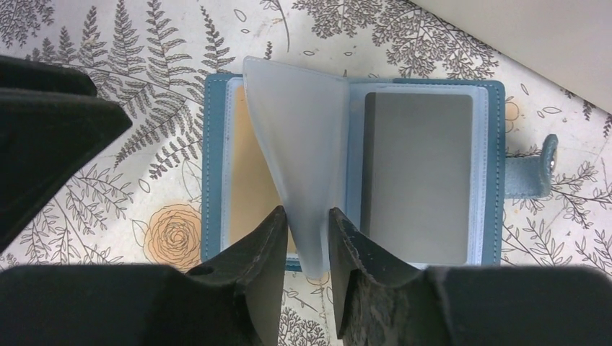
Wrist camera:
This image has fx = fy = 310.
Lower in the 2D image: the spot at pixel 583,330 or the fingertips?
the spot at pixel 583,330
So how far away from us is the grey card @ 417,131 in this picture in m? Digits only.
0.158
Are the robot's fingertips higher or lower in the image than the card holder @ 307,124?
lower
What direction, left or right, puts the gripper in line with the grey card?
right
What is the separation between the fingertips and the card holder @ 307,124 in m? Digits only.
0.045
